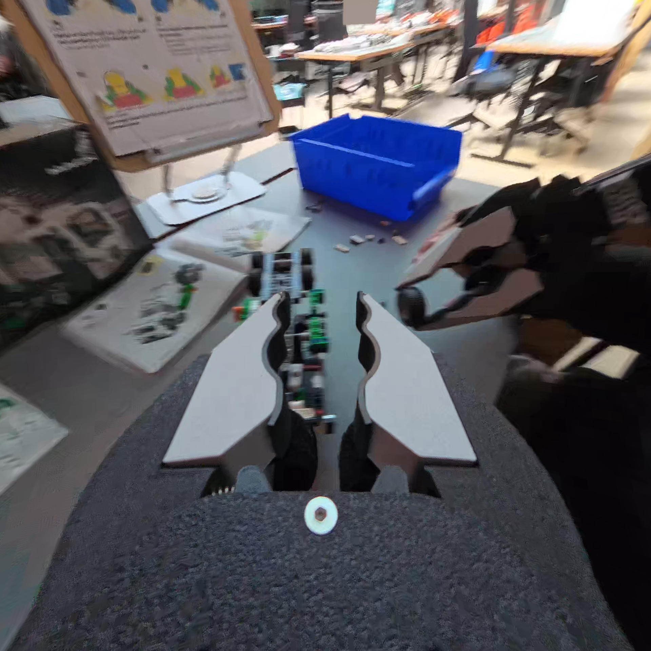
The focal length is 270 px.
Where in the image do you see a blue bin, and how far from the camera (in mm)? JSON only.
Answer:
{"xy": [377, 165], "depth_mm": 467}

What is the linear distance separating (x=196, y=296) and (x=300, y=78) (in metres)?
4.825

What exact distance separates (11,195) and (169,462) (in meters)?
0.425

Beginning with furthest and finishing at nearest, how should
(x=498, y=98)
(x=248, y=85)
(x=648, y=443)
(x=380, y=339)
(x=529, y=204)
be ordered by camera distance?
(x=498, y=98), (x=248, y=85), (x=648, y=443), (x=529, y=204), (x=380, y=339)

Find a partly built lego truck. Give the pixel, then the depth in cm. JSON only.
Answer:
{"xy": [303, 334], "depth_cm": 24.2}

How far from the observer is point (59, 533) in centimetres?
22.2

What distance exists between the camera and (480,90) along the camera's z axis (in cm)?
245.7

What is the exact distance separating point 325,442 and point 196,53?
24.67 inches

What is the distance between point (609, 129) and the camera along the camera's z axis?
2.939m

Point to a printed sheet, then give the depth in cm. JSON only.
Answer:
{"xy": [141, 70], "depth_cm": 41.2}

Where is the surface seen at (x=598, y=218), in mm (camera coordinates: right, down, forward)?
(206, -81, 206)

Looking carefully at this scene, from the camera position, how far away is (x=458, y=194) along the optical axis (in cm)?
58.1

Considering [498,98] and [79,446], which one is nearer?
[79,446]

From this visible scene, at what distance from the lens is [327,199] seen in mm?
587

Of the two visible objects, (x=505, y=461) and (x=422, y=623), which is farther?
(x=505, y=461)

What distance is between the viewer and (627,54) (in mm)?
3114

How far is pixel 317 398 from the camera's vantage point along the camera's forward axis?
0.216 metres

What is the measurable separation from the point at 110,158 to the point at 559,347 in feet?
4.041

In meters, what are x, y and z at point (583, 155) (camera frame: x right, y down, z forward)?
(2.400, -1.585, 2.546)

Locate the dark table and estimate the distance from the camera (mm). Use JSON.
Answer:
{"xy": [370, 274], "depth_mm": 423}

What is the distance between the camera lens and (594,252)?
8.26 inches
